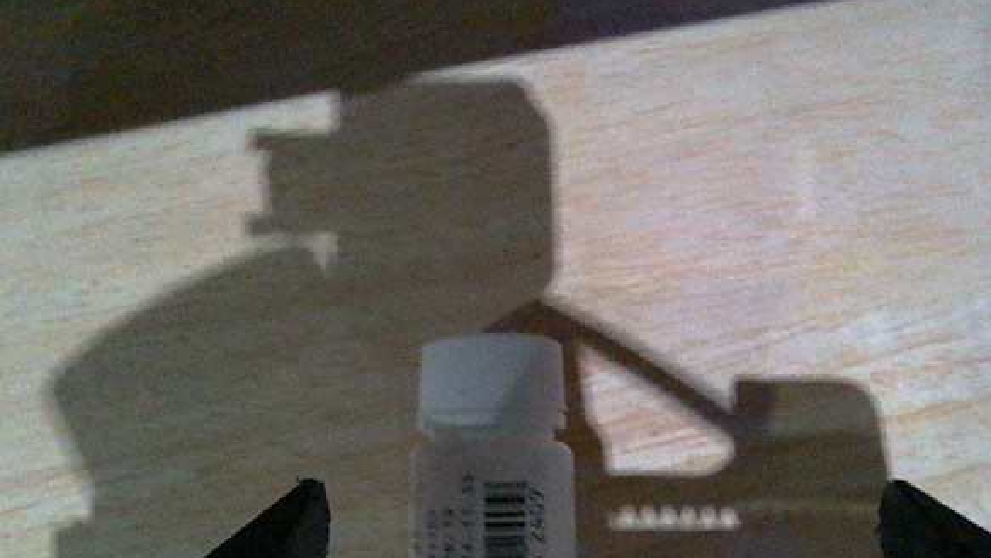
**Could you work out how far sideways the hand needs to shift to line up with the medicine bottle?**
0.016 meters left

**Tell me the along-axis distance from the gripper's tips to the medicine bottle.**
0.009 meters

